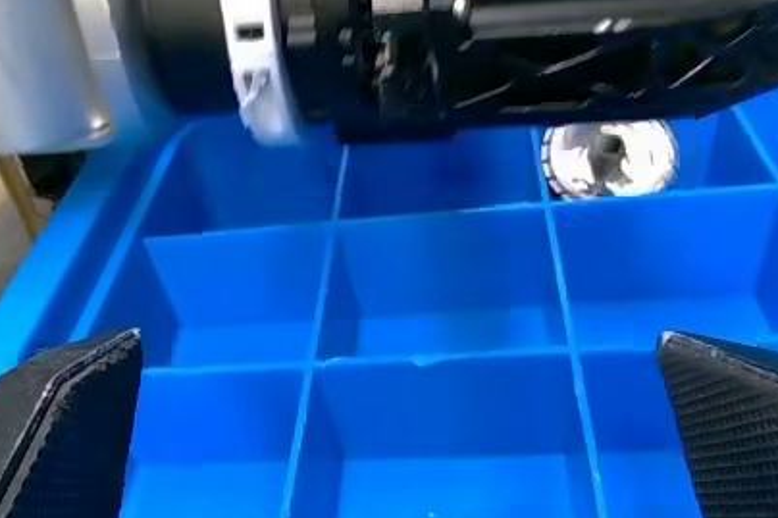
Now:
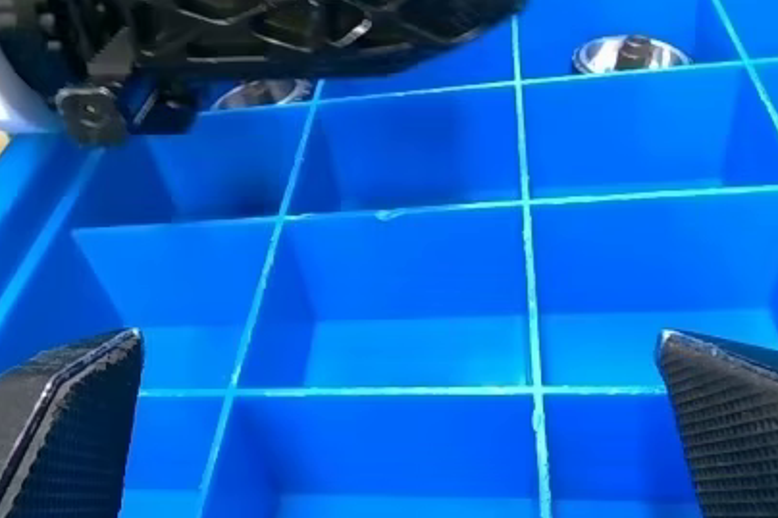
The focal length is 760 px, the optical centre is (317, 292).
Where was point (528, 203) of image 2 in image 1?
[582, 359]
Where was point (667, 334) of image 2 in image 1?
on the gripper
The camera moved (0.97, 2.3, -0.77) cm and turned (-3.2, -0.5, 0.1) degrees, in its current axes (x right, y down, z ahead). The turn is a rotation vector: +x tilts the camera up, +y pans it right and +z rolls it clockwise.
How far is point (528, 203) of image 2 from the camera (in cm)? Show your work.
Match in image 1: (582, 359)
Lens distortion: small
Corrected for the turn = (582, 359) rotated by (3.2, 0.5, -0.1) degrees = (589, 316)
Disparity in y = 316 - 203 = 113 px
Pixels from centre = 316 - 292 = 24 px
Depth = (focal length * move down - pixels from centre * move ahead) / disparity = (760 * 2.3 - 24 * (-0.77)) / 113 = (1748 - (-18.48)) / 113 = 1766.48 / 113 = 15.6 cm
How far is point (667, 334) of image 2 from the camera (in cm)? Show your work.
Match in image 1: it moves with the camera, so can't triangulate
Depth: about 10.4 cm
